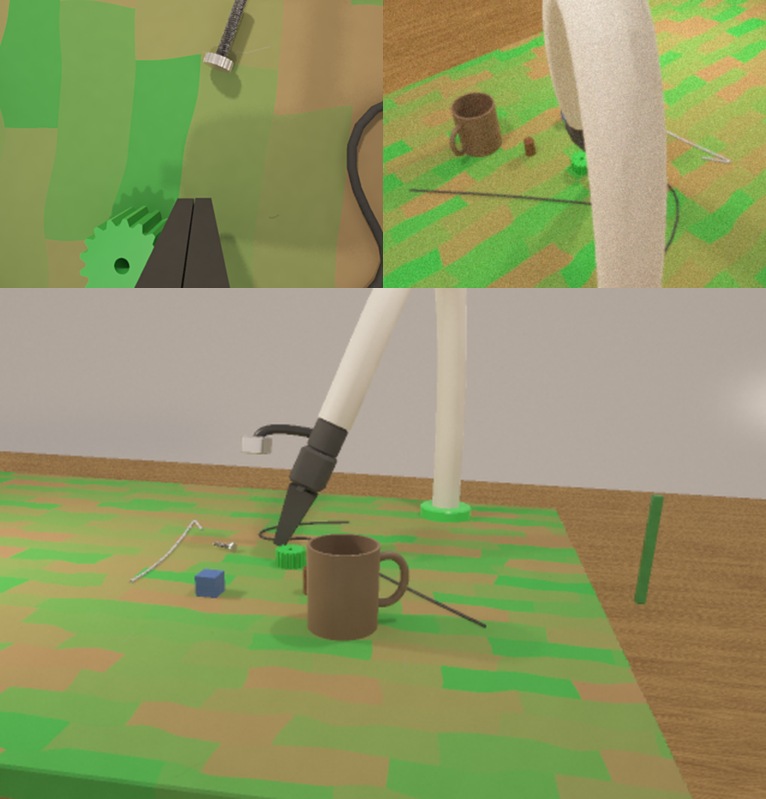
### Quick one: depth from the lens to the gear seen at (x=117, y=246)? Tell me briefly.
Looks like 130 mm.

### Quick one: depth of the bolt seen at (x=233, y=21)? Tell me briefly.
Looks like 126 mm.

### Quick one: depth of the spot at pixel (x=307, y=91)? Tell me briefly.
Looks like 129 mm.

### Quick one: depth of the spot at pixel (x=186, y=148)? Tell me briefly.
Looks like 144 mm.

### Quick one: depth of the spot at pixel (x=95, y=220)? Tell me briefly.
Looks like 157 mm.

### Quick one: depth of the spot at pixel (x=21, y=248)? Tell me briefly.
Looks like 169 mm.

